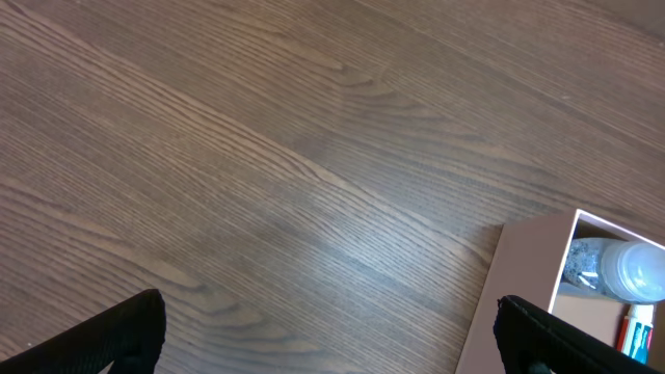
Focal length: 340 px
1. Quick sanity check: is the bottle near (615, 268) closer than 0.1 m to the end effector tips? True or false?
false
